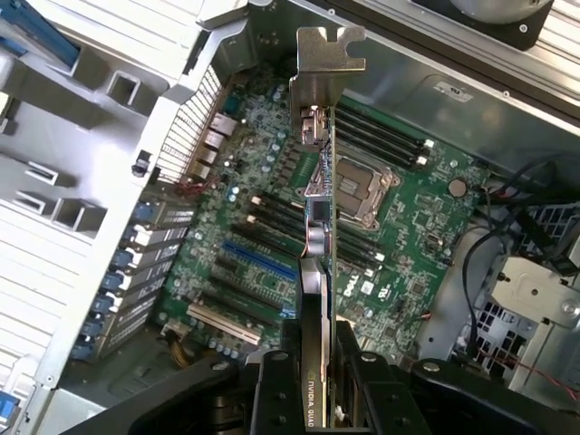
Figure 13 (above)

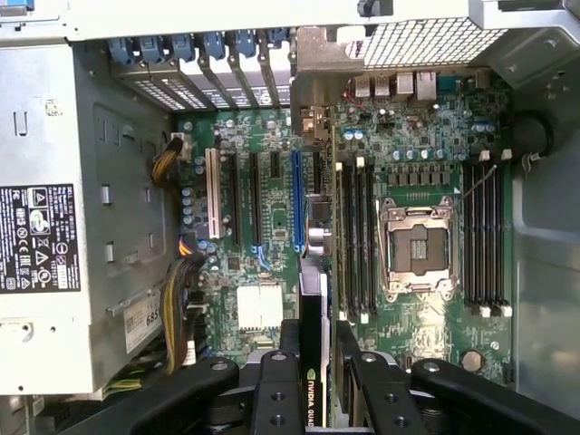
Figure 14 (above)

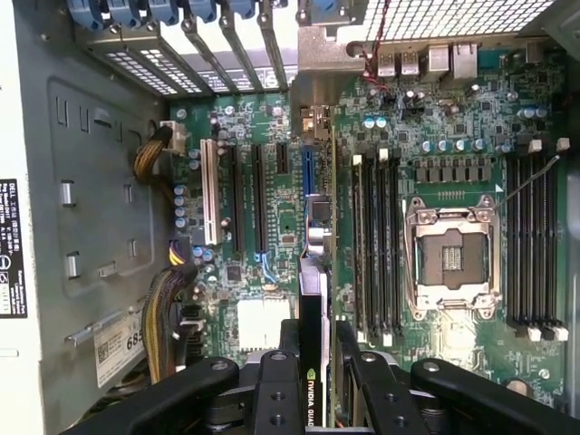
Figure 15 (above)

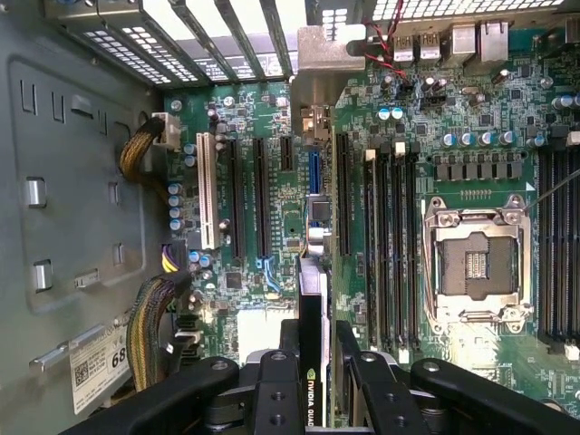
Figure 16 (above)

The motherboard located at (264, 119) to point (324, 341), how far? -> 178 mm
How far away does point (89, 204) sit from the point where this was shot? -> 198 mm
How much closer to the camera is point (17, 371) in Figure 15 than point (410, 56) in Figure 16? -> 72 mm
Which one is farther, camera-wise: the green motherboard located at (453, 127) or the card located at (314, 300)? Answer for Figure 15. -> the green motherboard
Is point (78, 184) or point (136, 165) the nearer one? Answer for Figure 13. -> point (136, 165)
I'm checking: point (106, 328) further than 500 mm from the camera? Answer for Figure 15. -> no
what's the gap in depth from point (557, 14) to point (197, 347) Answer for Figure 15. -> 89 mm
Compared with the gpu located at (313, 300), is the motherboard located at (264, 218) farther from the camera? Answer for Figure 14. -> yes
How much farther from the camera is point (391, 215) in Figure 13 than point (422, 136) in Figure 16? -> 144 mm
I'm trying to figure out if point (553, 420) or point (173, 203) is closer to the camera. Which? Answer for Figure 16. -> point (553, 420)
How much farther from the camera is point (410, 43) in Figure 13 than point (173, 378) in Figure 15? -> 154 mm
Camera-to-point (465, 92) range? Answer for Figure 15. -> 282 mm
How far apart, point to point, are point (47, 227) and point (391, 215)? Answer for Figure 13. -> 404 mm
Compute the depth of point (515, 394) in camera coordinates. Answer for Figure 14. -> 92 mm
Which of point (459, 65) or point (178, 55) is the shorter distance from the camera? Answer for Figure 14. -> point (178, 55)
